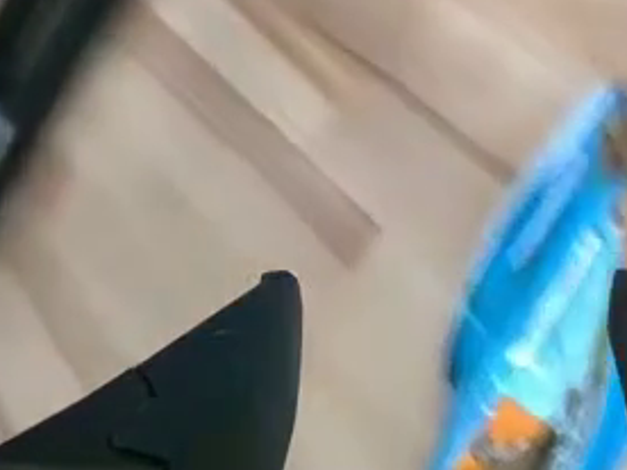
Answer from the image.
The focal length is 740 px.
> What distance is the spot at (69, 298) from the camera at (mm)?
403 millimetres from the camera.
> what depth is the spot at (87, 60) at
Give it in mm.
I'd estimate 409 millimetres.
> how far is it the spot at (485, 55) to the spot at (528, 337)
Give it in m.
0.114 metres or so.
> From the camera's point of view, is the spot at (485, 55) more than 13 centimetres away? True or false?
true
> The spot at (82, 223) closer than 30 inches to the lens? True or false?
true
